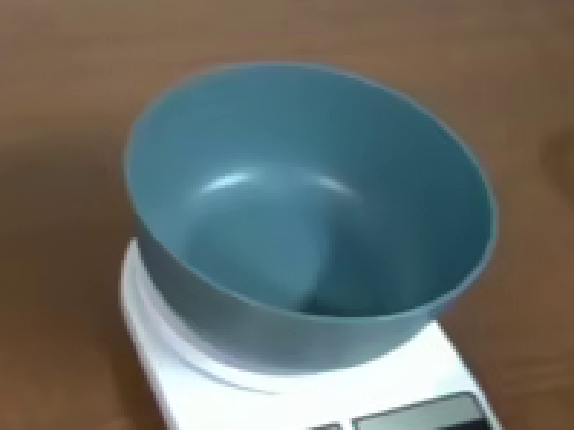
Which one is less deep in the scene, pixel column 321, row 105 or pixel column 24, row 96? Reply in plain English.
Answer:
Pixel column 321, row 105 is closest.
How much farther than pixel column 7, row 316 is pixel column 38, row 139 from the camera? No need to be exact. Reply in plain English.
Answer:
By about 10cm.
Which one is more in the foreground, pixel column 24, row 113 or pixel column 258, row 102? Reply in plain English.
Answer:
Pixel column 258, row 102.
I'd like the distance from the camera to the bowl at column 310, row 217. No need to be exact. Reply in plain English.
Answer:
I'd estimate 50cm.
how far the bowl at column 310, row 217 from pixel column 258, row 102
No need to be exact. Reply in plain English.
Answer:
approx 7cm
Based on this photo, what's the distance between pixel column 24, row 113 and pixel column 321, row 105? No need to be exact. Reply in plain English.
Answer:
They're about 20cm apart.
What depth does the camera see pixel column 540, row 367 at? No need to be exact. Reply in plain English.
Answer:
It's roughly 51cm from the lens.
